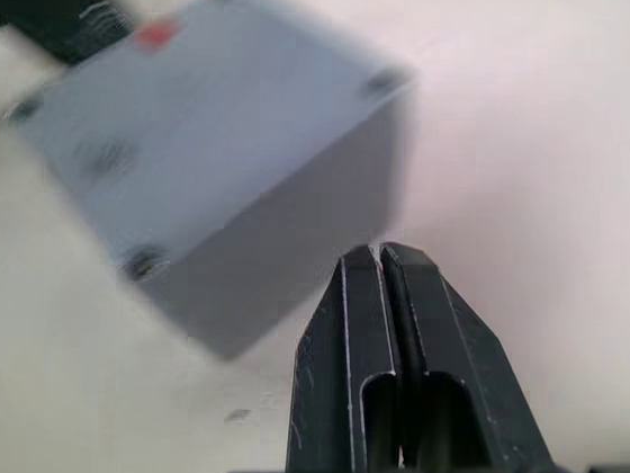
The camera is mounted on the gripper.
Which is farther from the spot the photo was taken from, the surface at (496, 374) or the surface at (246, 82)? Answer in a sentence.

Given the surface at (496, 374) and the surface at (246, 82), the farther one from the lens is the surface at (246, 82).

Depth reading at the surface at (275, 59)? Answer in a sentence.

The estimated depth of the surface at (275, 59) from the camera is 11.6cm.

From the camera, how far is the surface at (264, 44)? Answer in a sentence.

Seen from the camera, the surface at (264, 44) lies at a depth of 12.0cm.

